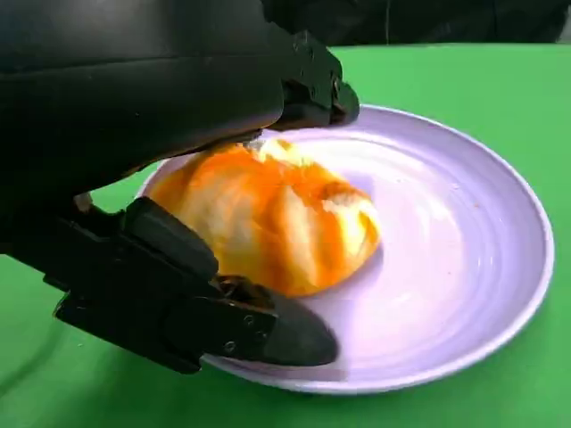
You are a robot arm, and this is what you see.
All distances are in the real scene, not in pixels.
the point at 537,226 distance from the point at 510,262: 0.8 in.
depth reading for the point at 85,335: 5.9 in.
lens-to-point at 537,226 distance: 6.0 in.
